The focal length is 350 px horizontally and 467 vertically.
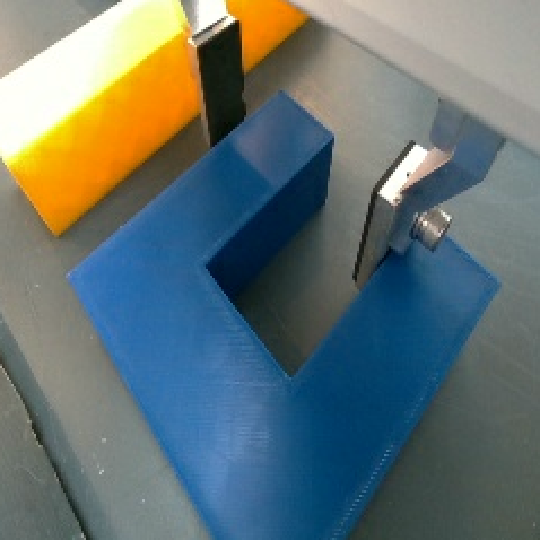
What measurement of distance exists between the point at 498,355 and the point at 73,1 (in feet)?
0.967

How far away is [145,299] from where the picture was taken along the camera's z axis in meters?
0.122

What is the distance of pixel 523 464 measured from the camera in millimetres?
116

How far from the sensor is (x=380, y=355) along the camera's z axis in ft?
0.374

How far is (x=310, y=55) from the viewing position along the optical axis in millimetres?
206

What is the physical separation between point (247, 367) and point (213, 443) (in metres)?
0.020

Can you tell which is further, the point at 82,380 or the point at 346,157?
the point at 346,157

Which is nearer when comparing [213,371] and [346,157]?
[213,371]

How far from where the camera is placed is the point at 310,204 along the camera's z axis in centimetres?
15.4

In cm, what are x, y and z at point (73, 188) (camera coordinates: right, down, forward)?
(-8.6, -2.7, 15.4)

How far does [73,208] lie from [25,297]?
0.034 metres

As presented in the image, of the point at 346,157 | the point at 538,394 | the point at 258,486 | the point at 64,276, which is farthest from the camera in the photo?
the point at 346,157

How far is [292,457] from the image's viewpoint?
0.335 feet

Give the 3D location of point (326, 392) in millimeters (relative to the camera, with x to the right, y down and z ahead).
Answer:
(18, 28, 110)

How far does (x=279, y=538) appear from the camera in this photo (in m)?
0.091

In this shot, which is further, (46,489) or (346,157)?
(346,157)

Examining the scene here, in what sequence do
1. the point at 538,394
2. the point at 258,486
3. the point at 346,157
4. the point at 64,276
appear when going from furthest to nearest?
1. the point at 346,157
2. the point at 64,276
3. the point at 538,394
4. the point at 258,486

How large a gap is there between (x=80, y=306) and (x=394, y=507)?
131mm

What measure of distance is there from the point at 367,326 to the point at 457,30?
0.246 feet

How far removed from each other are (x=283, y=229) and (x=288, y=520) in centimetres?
9.1

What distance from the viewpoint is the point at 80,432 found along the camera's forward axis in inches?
4.92

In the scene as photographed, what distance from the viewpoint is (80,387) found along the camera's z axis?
0.131m

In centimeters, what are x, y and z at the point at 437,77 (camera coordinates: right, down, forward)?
(3.1, -2.6, 6.4)
